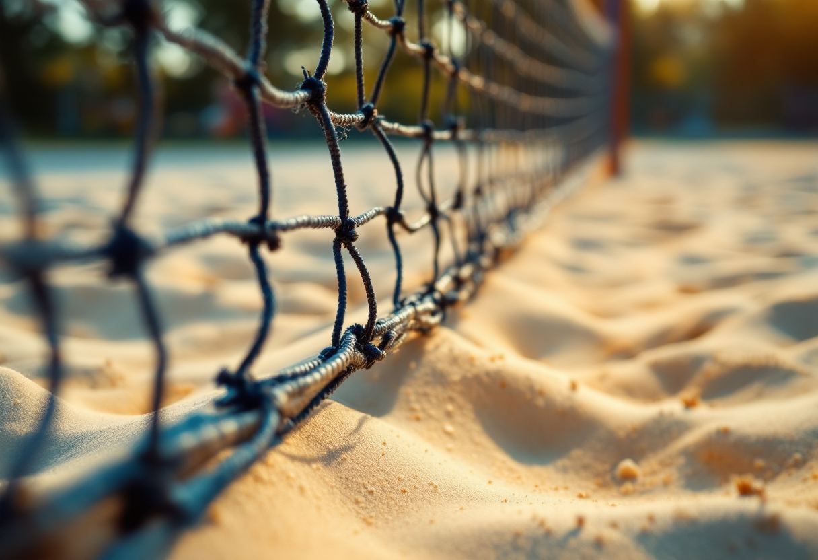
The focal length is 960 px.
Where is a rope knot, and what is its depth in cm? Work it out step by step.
Position in the image: (126, 252)
Opposite edges: (123, 275), (129, 227)
Span in pixels = sqrt((129 - 123)^2 + (275 - 227)^2) = 48 px
Real span: about 2.0 cm
Depth = focal length * real span / span in pixels = 960 * 2.0 / 48 = 40.0 cm
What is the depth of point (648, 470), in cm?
60.3
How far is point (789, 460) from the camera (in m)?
0.564
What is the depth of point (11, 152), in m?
0.379
